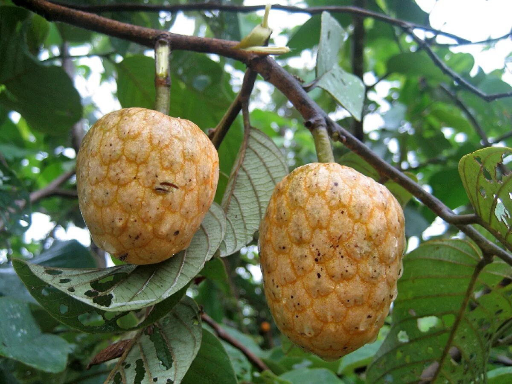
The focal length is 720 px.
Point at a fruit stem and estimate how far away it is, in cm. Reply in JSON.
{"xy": [161, 74], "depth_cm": 32.8}
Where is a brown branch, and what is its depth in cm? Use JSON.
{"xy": [234, 108], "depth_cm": 36.9}
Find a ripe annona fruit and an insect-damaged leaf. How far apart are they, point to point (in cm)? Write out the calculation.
Ripe annona fruit: pixel (330, 256), depth ≈ 28.4 cm
Insect-damaged leaf: pixel (131, 276), depth ≈ 30.7 cm
Difference in the image plane ≈ 8.4 cm
Depth difference = 30.7 - 28.4 = 2.3 cm
Straight-line distance = √(difference in the image plane² + depth difference²) = √(8.4² + 2.3²) = 8.7 cm
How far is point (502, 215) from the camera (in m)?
0.317
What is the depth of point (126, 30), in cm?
34.7
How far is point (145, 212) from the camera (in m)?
0.287
